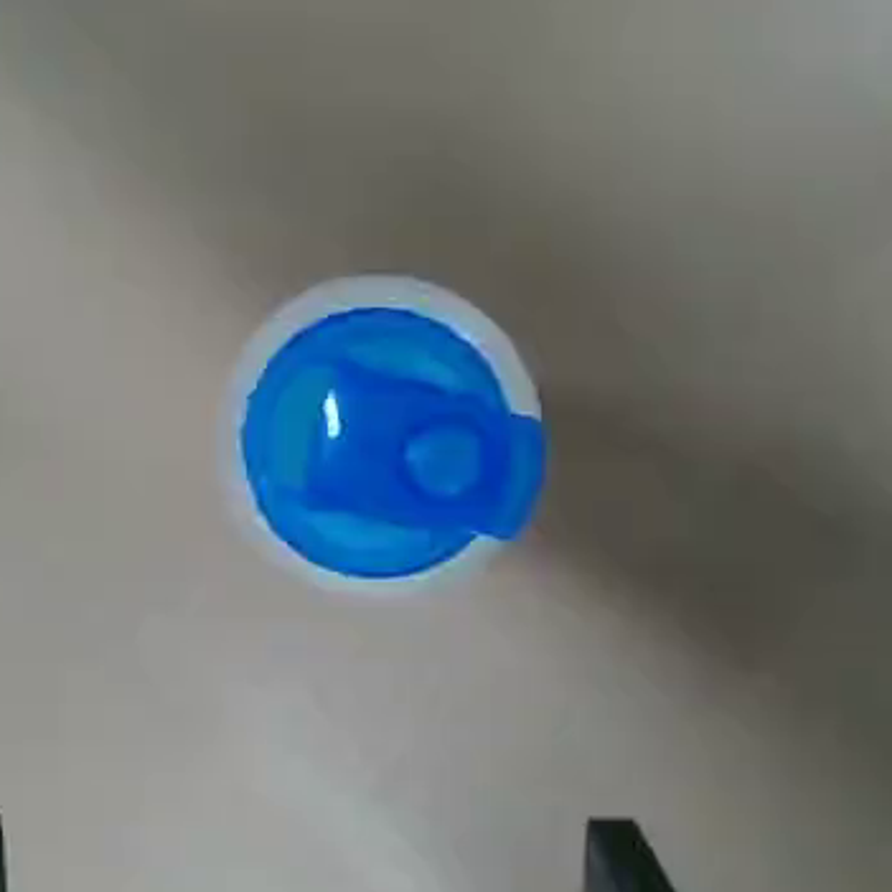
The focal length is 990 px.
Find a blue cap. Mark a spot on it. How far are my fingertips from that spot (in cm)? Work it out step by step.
Where the fingertips would meet: at (300, 834), depth ≈ 15.6 cm
Blue cap: at (390, 451), depth ≈ 21.3 cm
Forward = object depth − fingertip depth = 21.3 − 15.6 = 5.7 cm
Right of the fingertips ≈ 1.6 cm
Down from the fingertips ≈ -6.4 cm
Total distance = √(forward² + right² + down²) = √(5.7² + 1.6² + (-6.4)²) = 8.7 cm
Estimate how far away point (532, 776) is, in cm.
47.7
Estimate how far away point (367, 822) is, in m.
0.483
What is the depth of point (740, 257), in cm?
44.8
